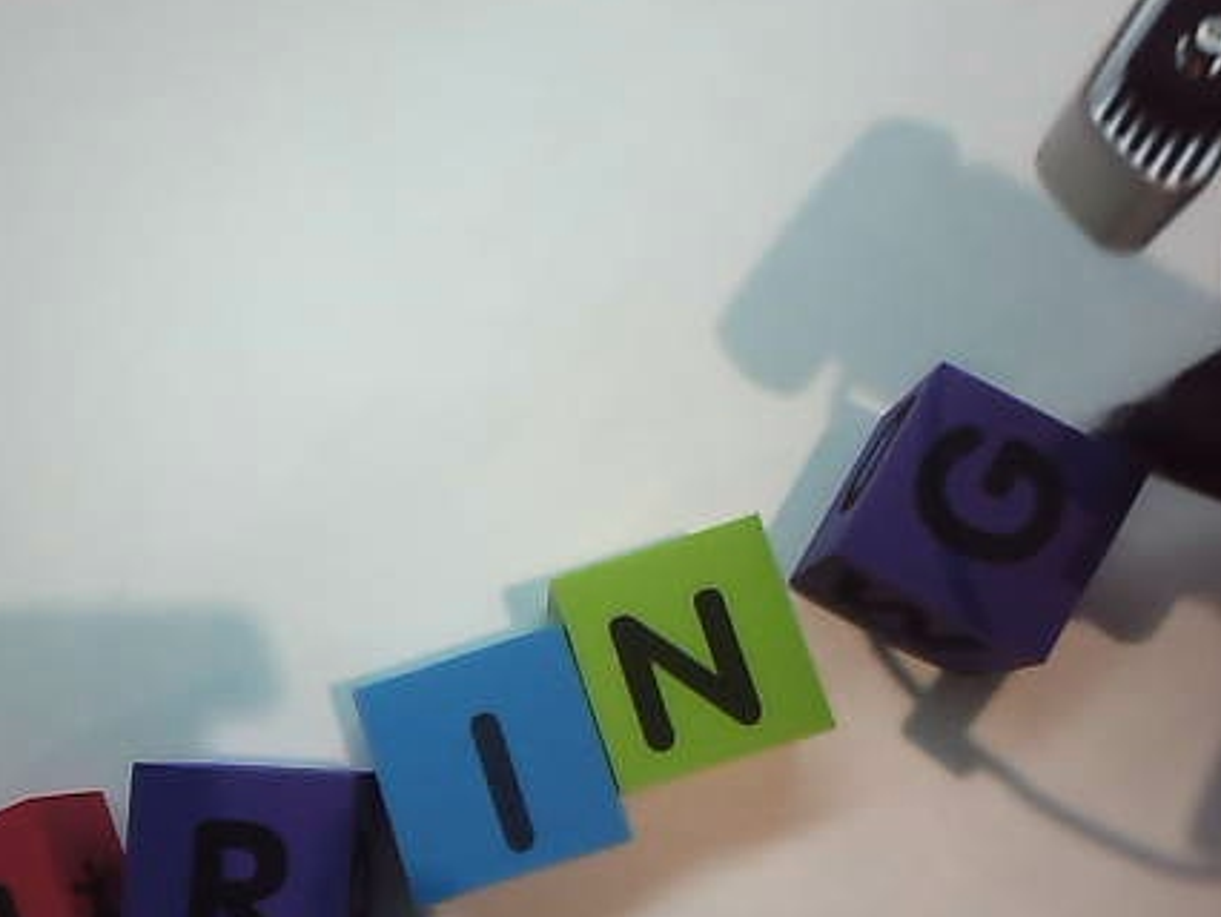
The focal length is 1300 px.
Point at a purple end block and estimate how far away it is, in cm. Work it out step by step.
Pixel: (970, 514)
Endpoints: (899, 646), (1036, 407)
Size in the image = sqrt((1036 - 899)**2 + (646 - 407)**2) = 275 px
Physical size ~ 6.5 cm
Depth = focal length * physical size / size in the image = 1300 * 6.5 / 275 = 30.7 cm
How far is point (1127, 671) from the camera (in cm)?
32.6
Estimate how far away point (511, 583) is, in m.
0.343
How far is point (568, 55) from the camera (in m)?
0.364
